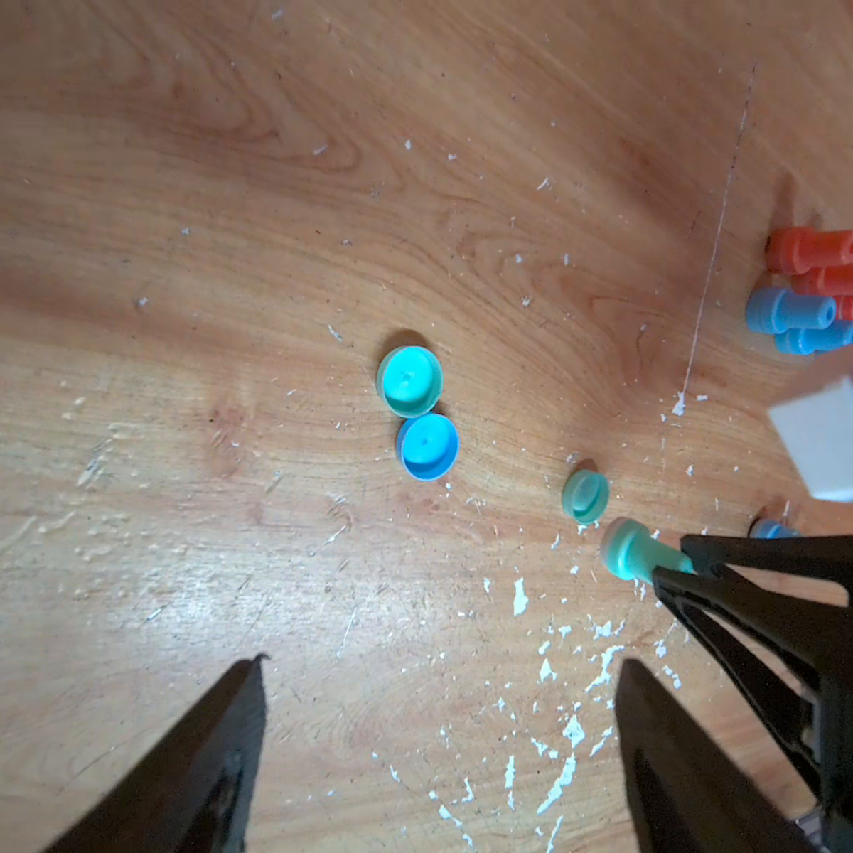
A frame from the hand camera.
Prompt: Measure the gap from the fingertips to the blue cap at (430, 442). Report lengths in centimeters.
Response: Approximately 11.4 cm.

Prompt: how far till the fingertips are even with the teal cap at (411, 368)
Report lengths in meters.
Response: Approximately 0.116 m.

